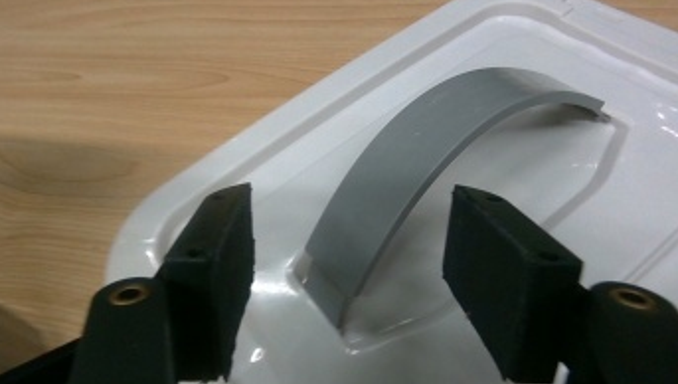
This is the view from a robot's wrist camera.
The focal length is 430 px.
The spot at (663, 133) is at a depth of 169 mm.
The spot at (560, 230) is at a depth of 152 mm.
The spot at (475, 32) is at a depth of 211 mm.
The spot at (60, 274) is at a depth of 166 mm.
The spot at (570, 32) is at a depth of 198 mm.
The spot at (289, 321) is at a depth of 144 mm.
